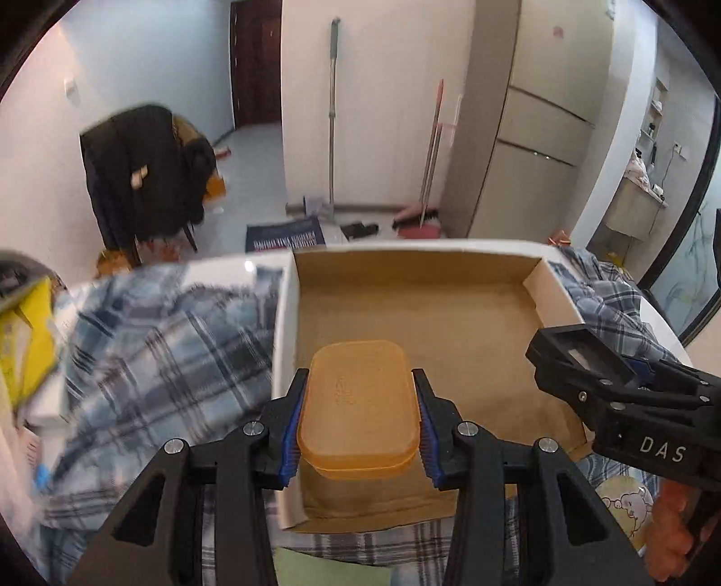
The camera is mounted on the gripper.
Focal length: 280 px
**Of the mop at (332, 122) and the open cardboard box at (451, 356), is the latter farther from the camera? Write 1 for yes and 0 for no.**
0

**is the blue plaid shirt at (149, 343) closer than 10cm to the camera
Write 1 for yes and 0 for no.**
0

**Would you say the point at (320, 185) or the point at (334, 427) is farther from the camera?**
the point at (320, 185)

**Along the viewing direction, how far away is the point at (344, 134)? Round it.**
approx. 125cm

